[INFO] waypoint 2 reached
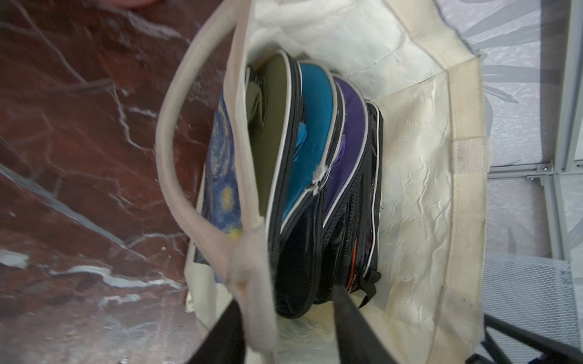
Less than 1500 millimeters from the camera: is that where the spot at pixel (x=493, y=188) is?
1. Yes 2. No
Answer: 1. Yes
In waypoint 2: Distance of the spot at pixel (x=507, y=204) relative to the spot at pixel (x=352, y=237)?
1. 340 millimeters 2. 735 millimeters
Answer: 2. 735 millimeters
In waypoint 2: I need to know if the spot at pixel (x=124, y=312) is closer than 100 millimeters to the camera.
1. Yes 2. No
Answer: 2. No
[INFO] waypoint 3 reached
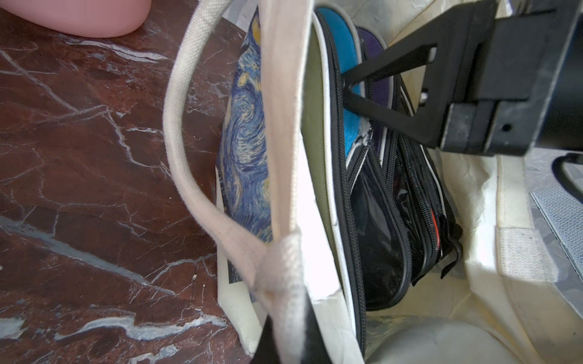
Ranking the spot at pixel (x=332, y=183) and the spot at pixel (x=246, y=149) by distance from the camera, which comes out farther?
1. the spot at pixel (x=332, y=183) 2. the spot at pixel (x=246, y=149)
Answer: 2. the spot at pixel (x=246, y=149)
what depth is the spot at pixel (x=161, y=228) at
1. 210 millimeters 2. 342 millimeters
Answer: 1. 210 millimeters
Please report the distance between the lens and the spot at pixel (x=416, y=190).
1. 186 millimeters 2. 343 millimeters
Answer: 1. 186 millimeters
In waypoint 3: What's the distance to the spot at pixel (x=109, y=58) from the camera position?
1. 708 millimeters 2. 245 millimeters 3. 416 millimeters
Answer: 2. 245 millimeters
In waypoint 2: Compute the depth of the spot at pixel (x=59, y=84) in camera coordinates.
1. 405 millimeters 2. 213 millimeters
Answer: 2. 213 millimeters
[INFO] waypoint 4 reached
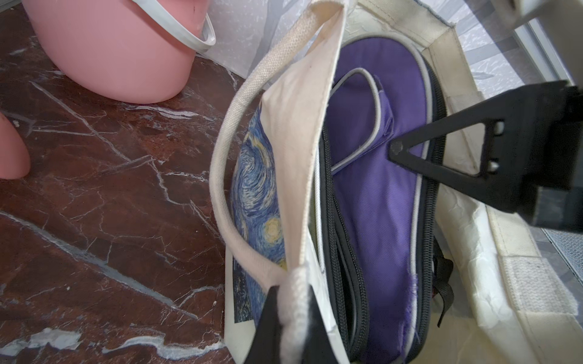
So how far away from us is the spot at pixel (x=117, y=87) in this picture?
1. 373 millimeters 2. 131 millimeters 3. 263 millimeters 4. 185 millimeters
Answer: 3. 263 millimeters
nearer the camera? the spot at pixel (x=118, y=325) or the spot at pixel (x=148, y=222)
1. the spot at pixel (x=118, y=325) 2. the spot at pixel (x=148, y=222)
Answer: 1. the spot at pixel (x=118, y=325)
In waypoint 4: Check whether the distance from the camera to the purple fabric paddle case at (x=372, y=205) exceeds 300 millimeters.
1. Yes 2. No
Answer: 2. No
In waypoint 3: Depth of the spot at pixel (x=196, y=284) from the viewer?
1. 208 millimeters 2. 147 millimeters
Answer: 1. 208 millimeters
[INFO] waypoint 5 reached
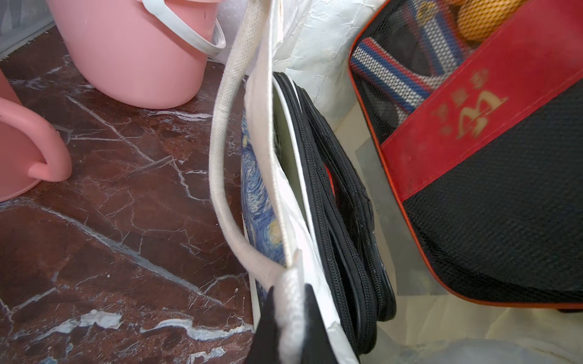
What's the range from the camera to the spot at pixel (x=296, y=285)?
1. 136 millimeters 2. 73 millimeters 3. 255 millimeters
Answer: 2. 73 millimeters
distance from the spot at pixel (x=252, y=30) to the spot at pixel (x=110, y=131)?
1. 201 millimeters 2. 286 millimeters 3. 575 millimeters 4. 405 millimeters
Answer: 2. 286 millimeters
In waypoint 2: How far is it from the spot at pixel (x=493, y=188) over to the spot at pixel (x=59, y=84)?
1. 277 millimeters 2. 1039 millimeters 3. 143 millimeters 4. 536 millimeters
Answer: 2. 1039 millimeters
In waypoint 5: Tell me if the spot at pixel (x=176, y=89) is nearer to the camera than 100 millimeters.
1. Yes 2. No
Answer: 2. No
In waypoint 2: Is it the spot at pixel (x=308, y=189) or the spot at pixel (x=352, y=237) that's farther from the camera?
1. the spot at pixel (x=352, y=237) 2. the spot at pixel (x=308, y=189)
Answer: 1. the spot at pixel (x=352, y=237)
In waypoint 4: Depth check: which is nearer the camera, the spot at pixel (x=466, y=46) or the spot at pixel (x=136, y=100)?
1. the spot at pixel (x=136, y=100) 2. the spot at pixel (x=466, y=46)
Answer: 1. the spot at pixel (x=136, y=100)
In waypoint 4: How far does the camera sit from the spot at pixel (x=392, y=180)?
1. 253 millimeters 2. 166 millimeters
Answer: 2. 166 millimeters
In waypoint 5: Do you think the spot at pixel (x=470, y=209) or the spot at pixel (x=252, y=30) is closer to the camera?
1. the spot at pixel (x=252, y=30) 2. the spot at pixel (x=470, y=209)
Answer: 1. the spot at pixel (x=252, y=30)
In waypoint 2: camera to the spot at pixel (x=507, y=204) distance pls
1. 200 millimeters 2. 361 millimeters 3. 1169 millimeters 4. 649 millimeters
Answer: 4. 649 millimeters
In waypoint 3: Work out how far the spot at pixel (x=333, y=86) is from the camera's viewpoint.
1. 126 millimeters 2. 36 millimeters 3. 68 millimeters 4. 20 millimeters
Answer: 1. 126 millimeters
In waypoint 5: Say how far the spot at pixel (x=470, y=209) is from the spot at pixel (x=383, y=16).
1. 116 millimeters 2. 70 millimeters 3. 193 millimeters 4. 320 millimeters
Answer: 3. 193 millimeters
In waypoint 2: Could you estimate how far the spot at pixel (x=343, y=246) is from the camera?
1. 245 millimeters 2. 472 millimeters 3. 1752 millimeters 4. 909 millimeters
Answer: 1. 245 millimeters
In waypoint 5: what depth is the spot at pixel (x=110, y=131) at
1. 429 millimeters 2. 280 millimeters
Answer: 2. 280 millimeters
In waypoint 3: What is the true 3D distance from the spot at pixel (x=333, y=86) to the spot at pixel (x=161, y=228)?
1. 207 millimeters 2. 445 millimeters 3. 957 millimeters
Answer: 1. 207 millimeters
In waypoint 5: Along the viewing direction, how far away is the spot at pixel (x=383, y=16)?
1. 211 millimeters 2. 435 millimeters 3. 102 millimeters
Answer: 1. 211 millimeters
